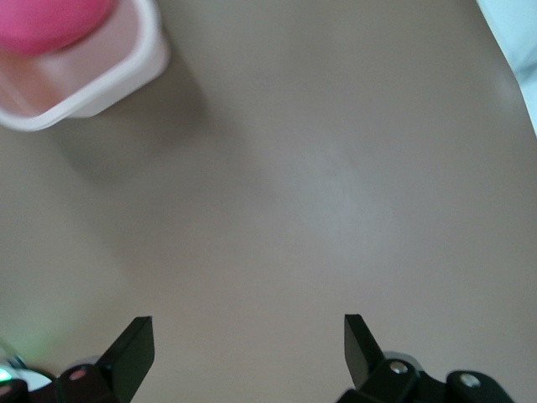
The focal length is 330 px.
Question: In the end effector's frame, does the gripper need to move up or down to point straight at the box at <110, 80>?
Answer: In the gripper frame, the vertical direction toward the box at <110, 80> is up.

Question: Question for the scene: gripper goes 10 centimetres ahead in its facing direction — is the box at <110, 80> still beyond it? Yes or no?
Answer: Yes

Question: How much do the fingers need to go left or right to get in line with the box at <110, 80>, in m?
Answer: The side-to-side move that centers the gripper on the box at <110, 80> is 0.171 metres left.

